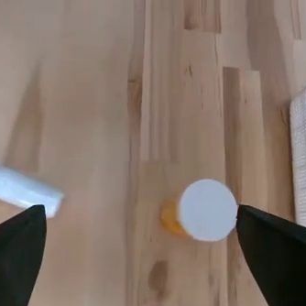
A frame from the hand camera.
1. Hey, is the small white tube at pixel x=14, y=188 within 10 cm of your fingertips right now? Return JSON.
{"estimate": false}
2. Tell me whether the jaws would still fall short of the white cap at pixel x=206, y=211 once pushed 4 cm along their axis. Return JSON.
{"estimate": true}
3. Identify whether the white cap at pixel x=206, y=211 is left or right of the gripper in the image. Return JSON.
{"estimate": "right"}
